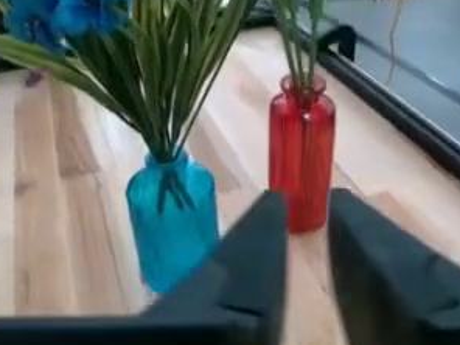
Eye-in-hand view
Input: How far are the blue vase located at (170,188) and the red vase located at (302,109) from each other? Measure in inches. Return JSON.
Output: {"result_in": 4.6}
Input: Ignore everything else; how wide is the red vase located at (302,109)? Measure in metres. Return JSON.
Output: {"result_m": 0.051}
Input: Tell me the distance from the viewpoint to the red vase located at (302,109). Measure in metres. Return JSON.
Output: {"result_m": 0.384}
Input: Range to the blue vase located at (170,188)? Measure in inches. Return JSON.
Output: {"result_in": 13.6}
